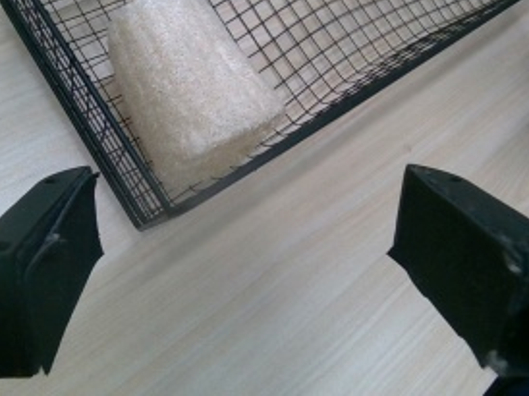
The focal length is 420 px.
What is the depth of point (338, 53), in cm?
28.6
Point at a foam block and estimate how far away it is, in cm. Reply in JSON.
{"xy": [188, 97], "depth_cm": 17.5}
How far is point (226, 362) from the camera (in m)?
0.219
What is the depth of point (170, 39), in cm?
18.0
